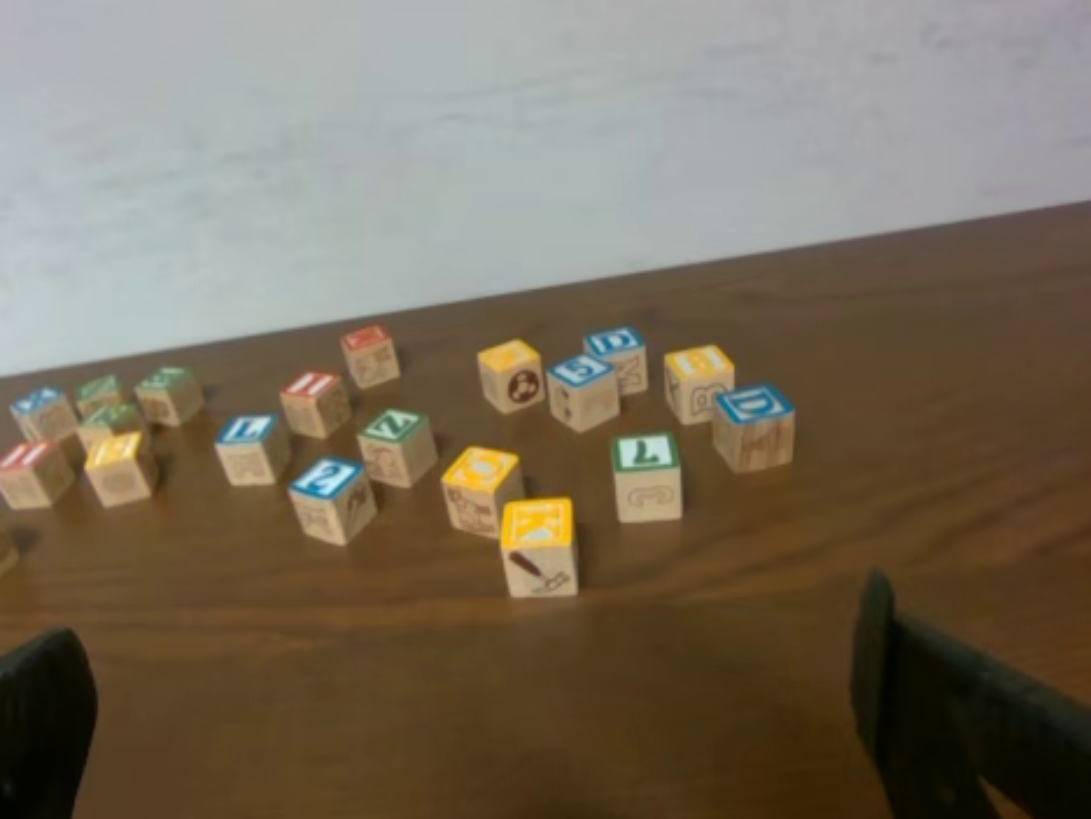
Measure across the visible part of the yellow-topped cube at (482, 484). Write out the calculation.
True span ≈ 4.3 cm
Edges: (456, 526), (502, 453)
Apparent span = √((502 - 456)² + (526 - 453)²) = 86 px
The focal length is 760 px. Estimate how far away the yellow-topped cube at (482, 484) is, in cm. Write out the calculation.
Distance from the camera = focal length · true span / apparent span = 760 · 4.3 / 86 = 38.0 cm
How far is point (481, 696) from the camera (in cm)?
29.4
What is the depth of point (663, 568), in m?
0.33
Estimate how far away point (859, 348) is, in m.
0.45
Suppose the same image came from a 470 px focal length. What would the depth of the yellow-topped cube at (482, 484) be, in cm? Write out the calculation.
Distance from the camera = focal length · true span / apparent span = 470 · 4.3 / 86 = 23.5 cm
